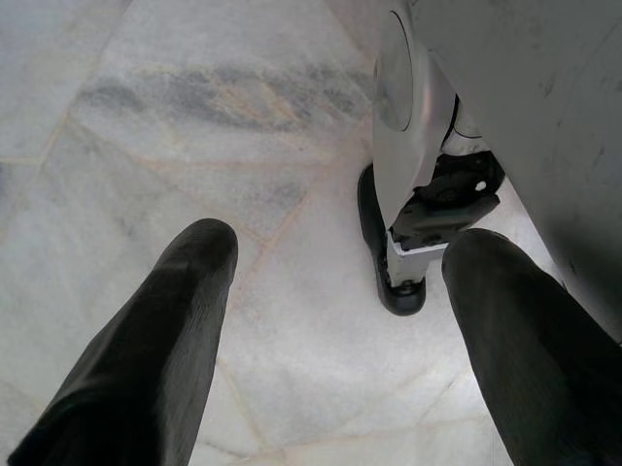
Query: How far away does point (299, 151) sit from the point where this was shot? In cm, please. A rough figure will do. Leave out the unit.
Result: 51
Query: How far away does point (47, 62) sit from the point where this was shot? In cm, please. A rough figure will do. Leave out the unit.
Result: 52
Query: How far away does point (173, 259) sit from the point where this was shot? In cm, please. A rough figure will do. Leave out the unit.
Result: 8
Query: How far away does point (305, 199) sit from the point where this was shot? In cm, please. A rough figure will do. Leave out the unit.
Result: 52
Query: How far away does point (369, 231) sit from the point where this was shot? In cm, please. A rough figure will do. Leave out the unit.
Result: 49
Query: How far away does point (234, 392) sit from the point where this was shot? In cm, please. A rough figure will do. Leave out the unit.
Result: 56
